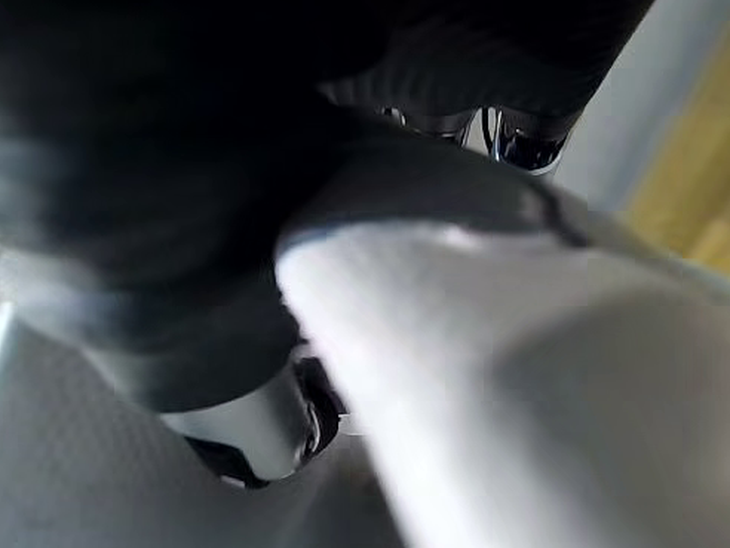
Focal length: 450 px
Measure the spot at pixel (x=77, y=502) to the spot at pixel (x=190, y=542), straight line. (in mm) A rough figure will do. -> distance from the spot at pixel (x=77, y=502) to the spot at pixel (x=190, y=542) is roughly 17 millimeters
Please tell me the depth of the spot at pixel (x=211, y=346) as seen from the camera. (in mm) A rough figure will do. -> Relative to the camera, the spot at pixel (x=211, y=346) sits at a depth of 55 millimeters.
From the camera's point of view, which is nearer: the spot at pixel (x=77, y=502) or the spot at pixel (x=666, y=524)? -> In the comparison between the spot at pixel (x=77, y=502) and the spot at pixel (x=666, y=524), the closer to the camera is the spot at pixel (x=666, y=524).
